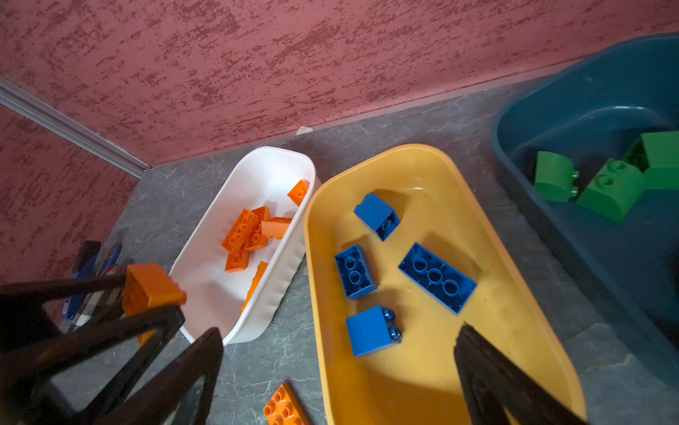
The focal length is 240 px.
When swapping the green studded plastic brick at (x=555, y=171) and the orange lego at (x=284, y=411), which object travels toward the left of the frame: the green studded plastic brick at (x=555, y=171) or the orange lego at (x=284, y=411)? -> the green studded plastic brick
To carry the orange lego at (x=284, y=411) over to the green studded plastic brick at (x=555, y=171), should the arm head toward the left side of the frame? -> no
